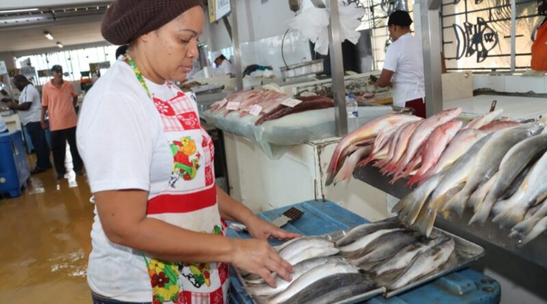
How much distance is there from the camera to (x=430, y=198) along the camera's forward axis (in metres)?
1.26

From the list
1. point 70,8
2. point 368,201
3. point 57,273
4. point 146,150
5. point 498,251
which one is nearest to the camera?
point 146,150

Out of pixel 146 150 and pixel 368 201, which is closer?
pixel 146 150

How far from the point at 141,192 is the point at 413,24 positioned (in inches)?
246

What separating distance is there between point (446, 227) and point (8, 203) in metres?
7.05

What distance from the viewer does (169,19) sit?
1316 mm

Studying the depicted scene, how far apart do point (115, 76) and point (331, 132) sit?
214 cm

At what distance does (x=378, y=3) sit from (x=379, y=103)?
3.13 meters

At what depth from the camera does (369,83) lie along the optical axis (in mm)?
5012

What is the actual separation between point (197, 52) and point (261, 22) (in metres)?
8.78

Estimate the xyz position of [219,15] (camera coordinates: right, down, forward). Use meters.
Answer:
(-0.61, -1.55, 5.17)

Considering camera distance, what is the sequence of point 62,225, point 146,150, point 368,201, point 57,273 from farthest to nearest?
point 62,225 → point 57,273 → point 368,201 → point 146,150

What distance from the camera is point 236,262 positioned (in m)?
1.34

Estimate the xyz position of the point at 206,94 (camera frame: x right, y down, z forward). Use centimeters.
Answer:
(-89, -77, 609)

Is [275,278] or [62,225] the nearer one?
[275,278]

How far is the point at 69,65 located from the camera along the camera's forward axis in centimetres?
2997

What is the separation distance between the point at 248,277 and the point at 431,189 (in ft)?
2.20

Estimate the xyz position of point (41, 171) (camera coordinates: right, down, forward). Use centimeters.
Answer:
(-483, 41, 949)

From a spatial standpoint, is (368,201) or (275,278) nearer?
(275,278)

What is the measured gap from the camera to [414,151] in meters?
1.54

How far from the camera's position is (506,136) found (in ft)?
4.16

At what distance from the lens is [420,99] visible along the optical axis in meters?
4.63

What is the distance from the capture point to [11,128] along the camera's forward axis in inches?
381
